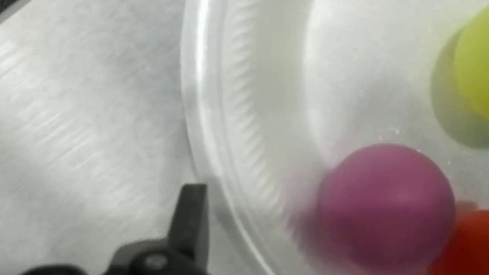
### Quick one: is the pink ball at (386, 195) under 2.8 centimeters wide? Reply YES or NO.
NO.

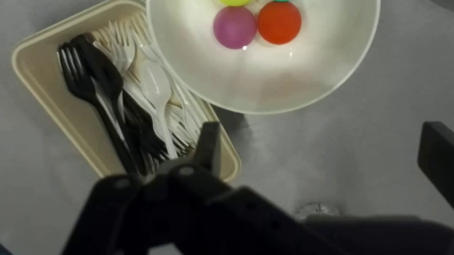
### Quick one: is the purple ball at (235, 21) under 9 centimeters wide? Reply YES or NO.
YES.

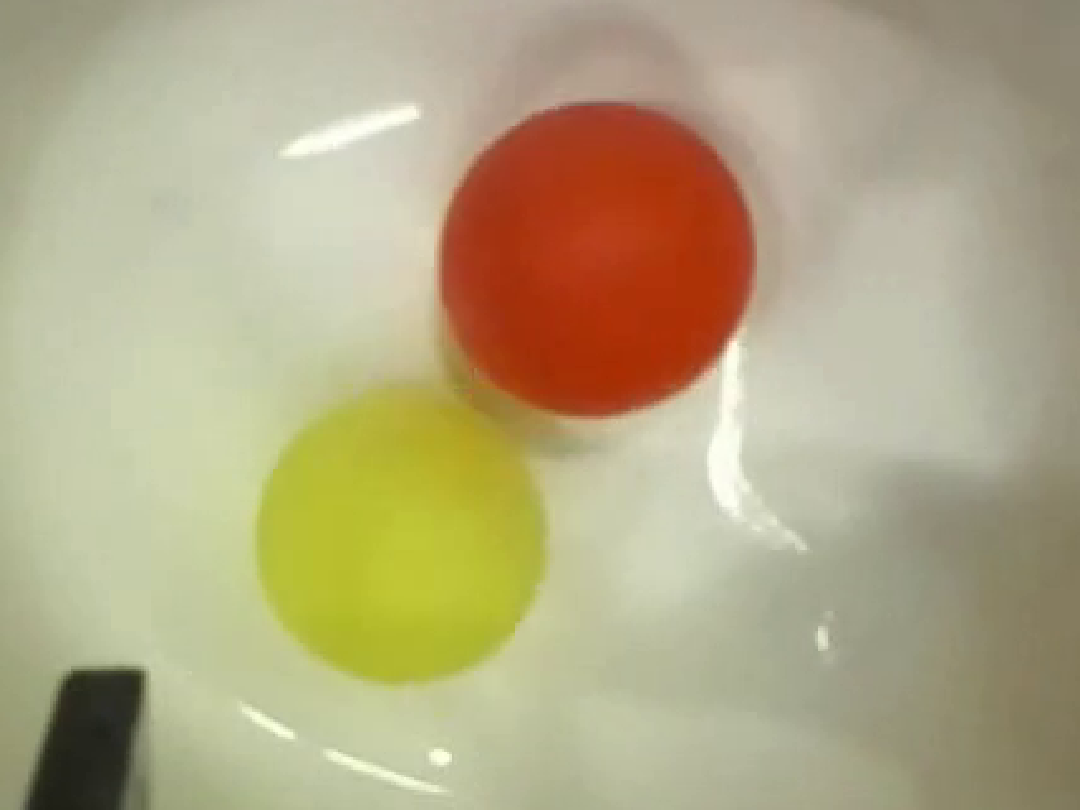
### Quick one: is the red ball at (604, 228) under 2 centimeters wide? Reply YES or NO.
NO.

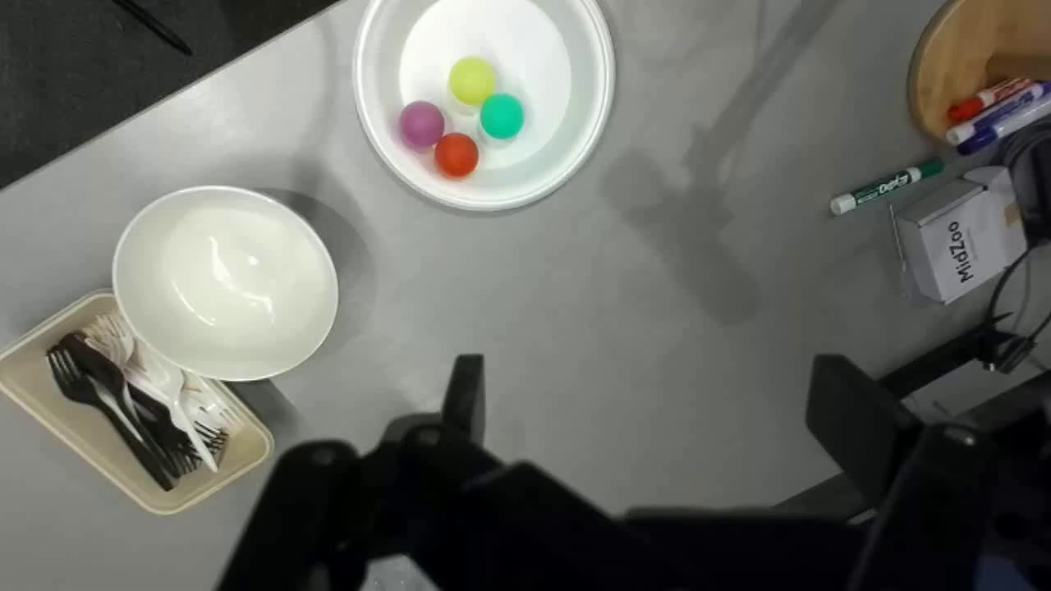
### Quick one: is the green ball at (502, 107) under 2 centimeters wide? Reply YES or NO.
NO.

